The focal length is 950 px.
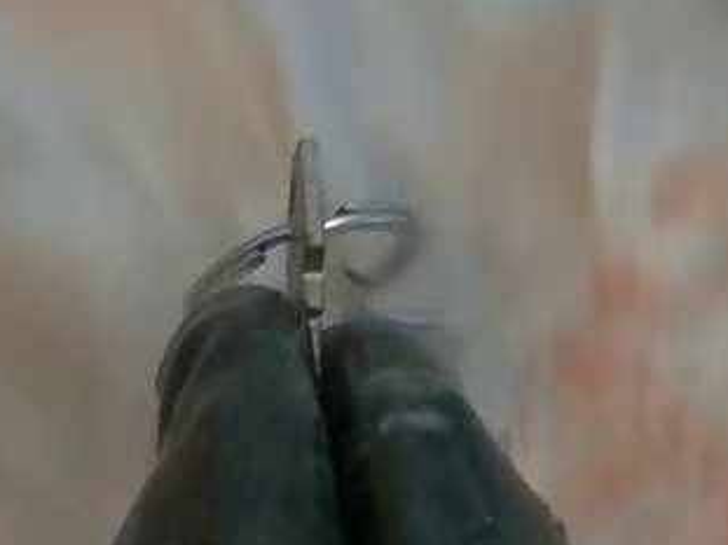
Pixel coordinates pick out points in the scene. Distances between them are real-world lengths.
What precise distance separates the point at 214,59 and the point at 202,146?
0.013 m

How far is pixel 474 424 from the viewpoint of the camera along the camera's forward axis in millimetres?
71

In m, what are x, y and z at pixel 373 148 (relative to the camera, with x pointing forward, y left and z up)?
(0.136, -0.001, 0.018)

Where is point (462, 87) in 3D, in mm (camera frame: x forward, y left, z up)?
(134, -13, 26)

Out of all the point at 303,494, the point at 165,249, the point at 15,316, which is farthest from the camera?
the point at 15,316

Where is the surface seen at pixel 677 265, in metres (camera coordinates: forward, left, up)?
(0.161, -0.051, 0.001)

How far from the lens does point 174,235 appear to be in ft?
0.394

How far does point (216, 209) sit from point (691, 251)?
0.272 ft

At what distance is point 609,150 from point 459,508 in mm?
94

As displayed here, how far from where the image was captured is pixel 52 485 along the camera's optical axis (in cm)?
17.3

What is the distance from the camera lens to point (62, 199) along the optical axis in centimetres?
13.4

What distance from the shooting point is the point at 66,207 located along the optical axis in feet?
0.442

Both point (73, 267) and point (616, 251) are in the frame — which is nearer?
point (73, 267)

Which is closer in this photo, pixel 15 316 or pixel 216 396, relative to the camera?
pixel 216 396

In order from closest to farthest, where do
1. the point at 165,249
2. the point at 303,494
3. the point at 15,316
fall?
the point at 303,494 → the point at 165,249 → the point at 15,316

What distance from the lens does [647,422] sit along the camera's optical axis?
0.190 meters

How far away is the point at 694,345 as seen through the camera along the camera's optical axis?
17.5cm

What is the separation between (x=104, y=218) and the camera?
5.26 inches

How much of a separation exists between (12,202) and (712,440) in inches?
5.75

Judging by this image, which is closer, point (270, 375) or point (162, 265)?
point (270, 375)

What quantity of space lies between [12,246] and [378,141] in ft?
0.184

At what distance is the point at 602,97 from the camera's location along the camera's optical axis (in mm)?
139
